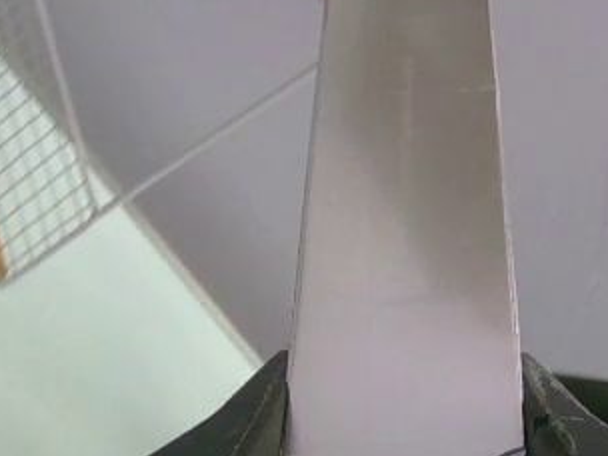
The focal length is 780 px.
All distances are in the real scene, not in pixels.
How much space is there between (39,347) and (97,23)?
0.875 feet

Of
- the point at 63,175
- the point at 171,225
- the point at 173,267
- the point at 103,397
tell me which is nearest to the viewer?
the point at 103,397

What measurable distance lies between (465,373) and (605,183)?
49.9 centimetres

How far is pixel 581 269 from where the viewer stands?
60.1 cm

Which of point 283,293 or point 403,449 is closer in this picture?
point 403,449

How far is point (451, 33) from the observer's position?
16.5 centimetres

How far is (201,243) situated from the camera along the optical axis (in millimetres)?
655

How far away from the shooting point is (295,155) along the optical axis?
2.009 feet

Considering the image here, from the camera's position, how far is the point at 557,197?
0.58 metres

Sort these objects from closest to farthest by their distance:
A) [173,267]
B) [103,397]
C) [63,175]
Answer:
[103,397] → [63,175] → [173,267]

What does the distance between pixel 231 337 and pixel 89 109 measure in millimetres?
203

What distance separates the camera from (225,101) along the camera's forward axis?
1.986 feet

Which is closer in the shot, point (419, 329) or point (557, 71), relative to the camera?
point (419, 329)

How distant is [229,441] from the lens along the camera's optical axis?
0.10 metres

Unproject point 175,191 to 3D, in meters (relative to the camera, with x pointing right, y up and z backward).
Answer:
(-0.099, 0.028, -0.639)

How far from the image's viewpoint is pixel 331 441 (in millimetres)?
116

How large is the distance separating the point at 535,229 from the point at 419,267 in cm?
49.3

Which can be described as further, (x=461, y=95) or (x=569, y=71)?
(x=569, y=71)

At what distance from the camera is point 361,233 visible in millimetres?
137

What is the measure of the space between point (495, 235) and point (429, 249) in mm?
12

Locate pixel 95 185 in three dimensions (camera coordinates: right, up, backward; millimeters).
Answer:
(-141, 28, -563)

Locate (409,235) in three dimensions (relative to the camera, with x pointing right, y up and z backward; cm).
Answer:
(1.8, -0.1, -13.5)

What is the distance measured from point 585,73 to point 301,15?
207 millimetres
